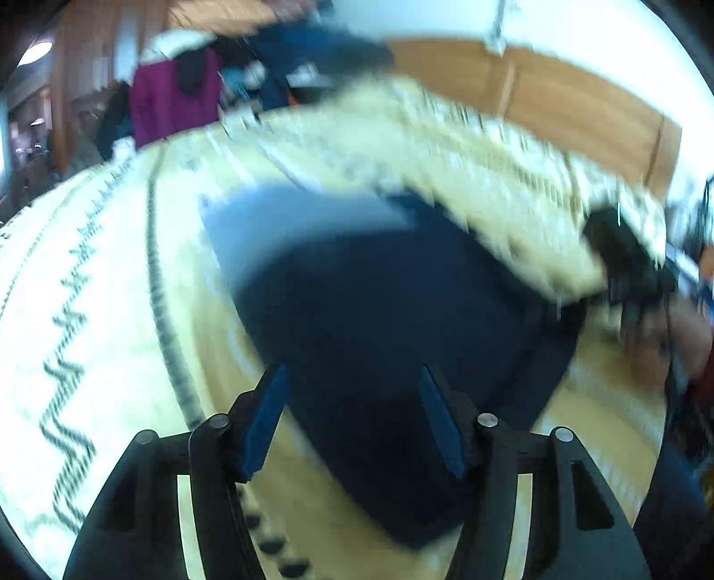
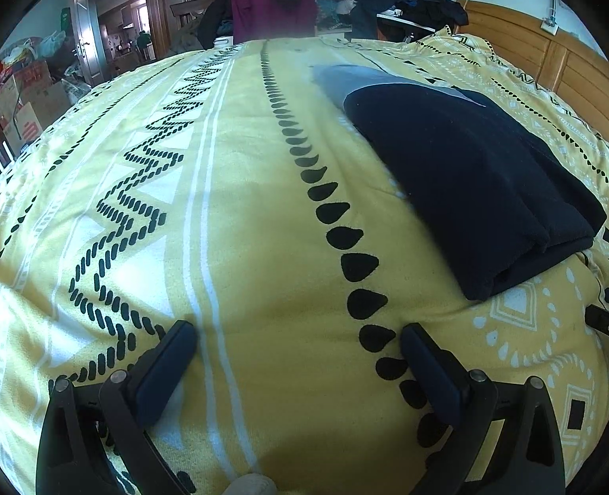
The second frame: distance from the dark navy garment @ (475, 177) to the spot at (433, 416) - 12.2 centimeters
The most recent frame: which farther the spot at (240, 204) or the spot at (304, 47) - The spot at (304, 47)
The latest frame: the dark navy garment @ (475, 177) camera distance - 10.8 centimeters
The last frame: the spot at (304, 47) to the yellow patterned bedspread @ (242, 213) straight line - 68.4 centimeters
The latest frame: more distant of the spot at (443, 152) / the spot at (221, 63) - The spot at (221, 63)
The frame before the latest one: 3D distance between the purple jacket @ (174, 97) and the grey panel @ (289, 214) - 123.2 centimeters
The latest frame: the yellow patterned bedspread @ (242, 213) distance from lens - 12.7 centimeters
